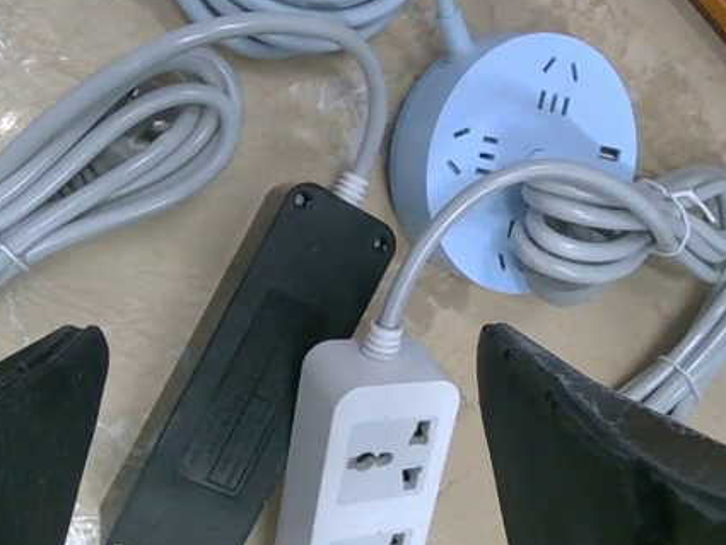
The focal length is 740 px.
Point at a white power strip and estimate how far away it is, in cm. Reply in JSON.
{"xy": [373, 405], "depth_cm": 24.9}
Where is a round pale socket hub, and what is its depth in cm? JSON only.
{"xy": [515, 103], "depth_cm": 28.9}
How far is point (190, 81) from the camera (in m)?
0.254
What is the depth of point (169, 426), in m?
0.264
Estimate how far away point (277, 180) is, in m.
0.303
